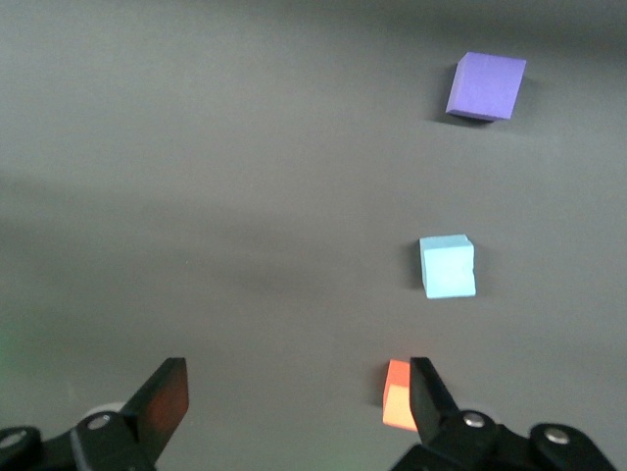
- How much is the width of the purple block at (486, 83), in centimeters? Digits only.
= 6.7
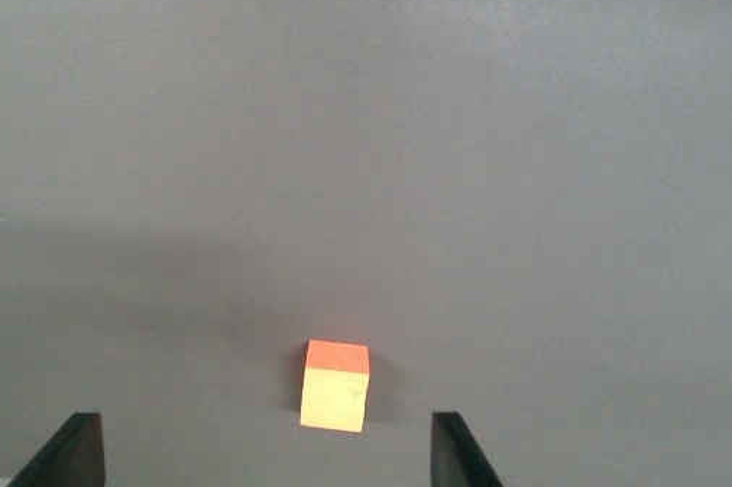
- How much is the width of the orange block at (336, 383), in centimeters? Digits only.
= 5.8
